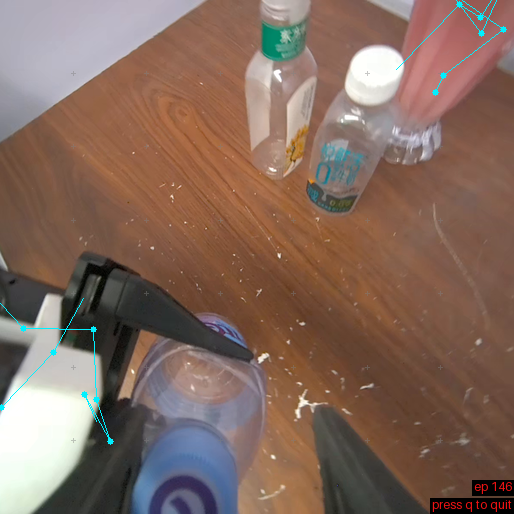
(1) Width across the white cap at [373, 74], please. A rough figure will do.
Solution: My estimate is 4 cm.
